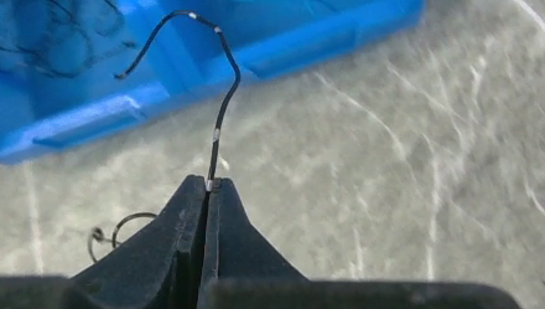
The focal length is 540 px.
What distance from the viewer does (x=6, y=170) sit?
410 mm

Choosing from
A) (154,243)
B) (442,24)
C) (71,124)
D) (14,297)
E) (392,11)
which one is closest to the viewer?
(14,297)

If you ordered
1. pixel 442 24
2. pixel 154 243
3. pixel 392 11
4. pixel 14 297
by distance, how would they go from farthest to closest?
pixel 442 24 > pixel 392 11 > pixel 154 243 > pixel 14 297

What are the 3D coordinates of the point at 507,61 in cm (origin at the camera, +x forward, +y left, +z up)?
(36.3, -15.4, 6.2)

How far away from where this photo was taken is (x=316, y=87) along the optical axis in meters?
0.380

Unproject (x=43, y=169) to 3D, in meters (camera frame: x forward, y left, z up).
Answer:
(0.405, 0.178, -0.012)

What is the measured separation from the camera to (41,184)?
404 millimetres

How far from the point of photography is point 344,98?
1.234 feet

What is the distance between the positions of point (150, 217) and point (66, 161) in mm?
82

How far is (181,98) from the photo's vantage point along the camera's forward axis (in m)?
0.351

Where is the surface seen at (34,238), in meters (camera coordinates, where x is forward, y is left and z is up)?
(0.399, 0.182, -0.064)

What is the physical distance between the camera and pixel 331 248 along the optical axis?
1.198 ft

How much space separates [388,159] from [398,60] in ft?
0.226

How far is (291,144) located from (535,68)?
166mm

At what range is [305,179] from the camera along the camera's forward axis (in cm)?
37.4

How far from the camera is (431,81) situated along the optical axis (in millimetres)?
369

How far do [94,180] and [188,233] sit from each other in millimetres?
322

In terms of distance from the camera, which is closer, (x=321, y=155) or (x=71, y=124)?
(x=71, y=124)

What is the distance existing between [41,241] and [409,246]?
10.45 inches

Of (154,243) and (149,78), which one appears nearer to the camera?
(154,243)

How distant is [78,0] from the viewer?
1.357ft

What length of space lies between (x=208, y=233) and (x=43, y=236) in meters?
0.343

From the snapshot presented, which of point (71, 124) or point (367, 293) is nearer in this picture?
point (367, 293)
